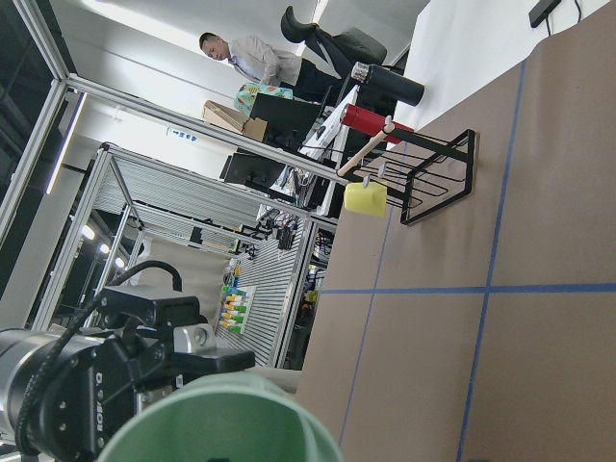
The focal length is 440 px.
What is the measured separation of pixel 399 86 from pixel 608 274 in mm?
1024

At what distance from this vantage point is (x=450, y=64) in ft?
4.164

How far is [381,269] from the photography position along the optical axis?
41.16 inches

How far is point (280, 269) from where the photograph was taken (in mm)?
2290

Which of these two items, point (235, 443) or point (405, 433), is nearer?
point (235, 443)

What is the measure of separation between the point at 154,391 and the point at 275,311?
6.233ft

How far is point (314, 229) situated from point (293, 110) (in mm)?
615

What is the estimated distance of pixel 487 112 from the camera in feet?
2.661

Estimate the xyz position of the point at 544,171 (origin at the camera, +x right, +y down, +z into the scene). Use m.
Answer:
(0.333, -0.081, 0.625)

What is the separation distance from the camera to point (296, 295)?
1.993m

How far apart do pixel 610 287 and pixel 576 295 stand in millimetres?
44

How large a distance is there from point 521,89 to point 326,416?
0.846 metres

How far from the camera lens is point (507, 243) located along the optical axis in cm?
65.6

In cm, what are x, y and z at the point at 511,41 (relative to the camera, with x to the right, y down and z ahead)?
(46.0, -42.5, 100.3)

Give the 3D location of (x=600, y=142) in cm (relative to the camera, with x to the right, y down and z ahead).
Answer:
(36.0, -10.7, 54.6)

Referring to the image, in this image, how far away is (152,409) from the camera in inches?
6.23

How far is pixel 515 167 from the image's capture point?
0.689m

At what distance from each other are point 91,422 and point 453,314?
0.602m

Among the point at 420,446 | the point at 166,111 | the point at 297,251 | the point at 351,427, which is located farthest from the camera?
the point at 297,251

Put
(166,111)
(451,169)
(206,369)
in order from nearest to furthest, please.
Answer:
(206,369) < (451,169) < (166,111)

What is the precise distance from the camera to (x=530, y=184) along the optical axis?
25.39 inches

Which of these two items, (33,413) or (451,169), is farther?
(451,169)
